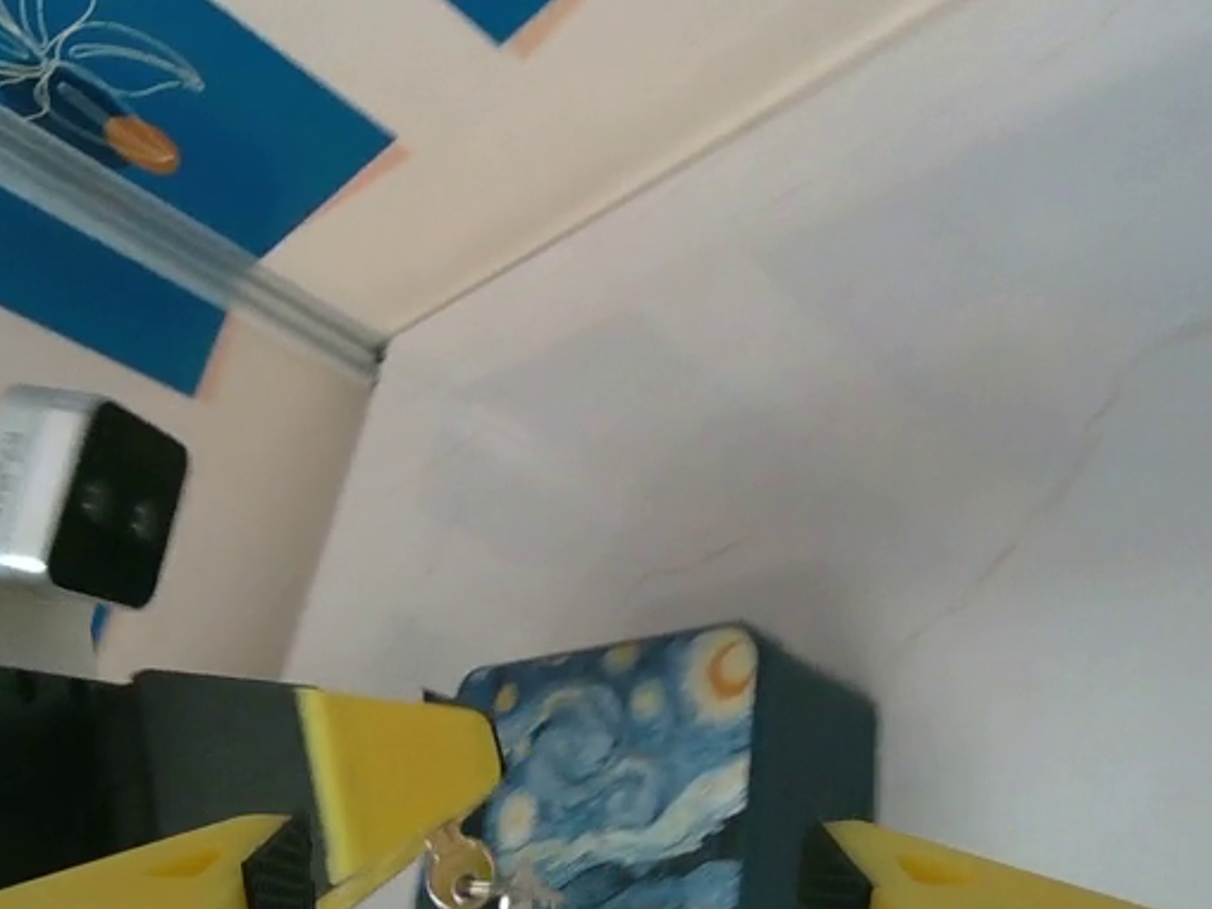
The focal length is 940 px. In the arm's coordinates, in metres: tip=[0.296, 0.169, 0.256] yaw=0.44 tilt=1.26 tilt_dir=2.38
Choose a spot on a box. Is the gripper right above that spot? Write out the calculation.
Box: at (836, 769)
Where the gripper would land: below the picture
Offset right in the picture ≈ -0.095 m
Offset up in the picture ≈ 0.094 m
Picture right, in the arm's axes = (cos(yaw), sin(yaw)) = (cos(0.44), sin(0.44)) = (0.905, 0.426)
Picture up, in the arm's axes = (-sin(yaw), cos(yaw)) = (-0.426, 0.905)
Move = offset right × picture right + offset up × picture up = -0.095 × (0.905, 0.426) + 0.094 × (-0.426, 0.905) = (-0.126, 0.045) m
Goal = tip + move = (0.296, 0.169) + (-0.126, 0.045) = (0.170, 0.214) m
Distance to move = √((-0.126)² + 0.045²) = 0.134 m
Lined up (within 0.02 m)? 0.134 ≥ 0.02, so no
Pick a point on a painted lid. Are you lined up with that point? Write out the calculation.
Painted lid: at (645, 826)
Where the gripper would land: below the picture
Offset right in the picture ≈ -0.143 m
Offset up in the picture ≈ 0.076 m
Picture right, in the arm's axes = (cos(yaw), sin(yaw)) = (cos(0.44), sin(0.44)) = (0.905, 0.426)
Picture up, in the arm's axes = (-sin(yaw), cos(yaw)) = (-0.426, 0.905)
Move = offset right × picture right + offset up × picture up = -0.143 × (0.905, 0.426) + 0.076 × (-0.426, 0.905) = (-0.162, 0.008) m
Goal = tip + move = (0.296, 0.169) + (-0.162, 0.008) = (0.134, 0.177) m
Distance to move = √((-0.162)² + 0.008²) = 0.162 m
Lined up (within 0.02 m)? 0.162 ≥ 0.02, so no
